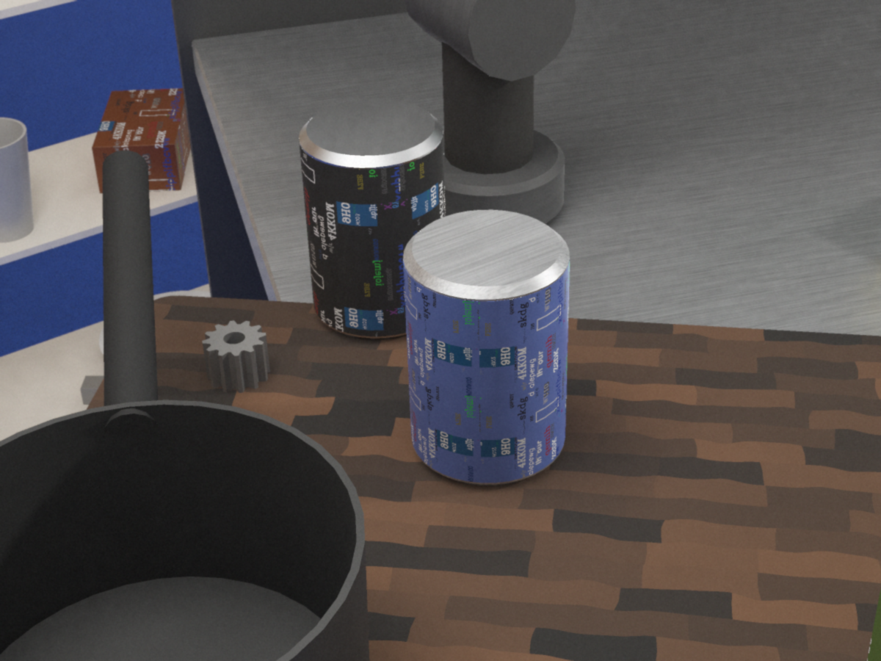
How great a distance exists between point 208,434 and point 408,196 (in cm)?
20.0

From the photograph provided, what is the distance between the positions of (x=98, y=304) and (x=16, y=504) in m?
1.43

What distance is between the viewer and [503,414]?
0.67 metres

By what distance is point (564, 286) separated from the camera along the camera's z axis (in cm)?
65.6

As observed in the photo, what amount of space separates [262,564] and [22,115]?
2.00m

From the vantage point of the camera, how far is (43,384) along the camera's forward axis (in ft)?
6.00

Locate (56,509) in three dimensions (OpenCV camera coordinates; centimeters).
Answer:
(-15.6, 7.3, 60.5)

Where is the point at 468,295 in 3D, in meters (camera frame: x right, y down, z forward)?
(0.012, -0.015, 0.634)

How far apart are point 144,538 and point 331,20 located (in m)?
0.63

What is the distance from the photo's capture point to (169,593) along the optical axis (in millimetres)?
636

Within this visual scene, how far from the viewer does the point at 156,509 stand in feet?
2.04

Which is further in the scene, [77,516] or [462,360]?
[462,360]

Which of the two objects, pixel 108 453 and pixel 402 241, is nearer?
pixel 108 453

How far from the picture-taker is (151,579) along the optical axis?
2.108 ft

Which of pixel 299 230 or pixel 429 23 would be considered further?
pixel 299 230

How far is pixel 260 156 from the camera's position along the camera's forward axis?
97.9 cm

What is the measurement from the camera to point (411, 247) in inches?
26.07
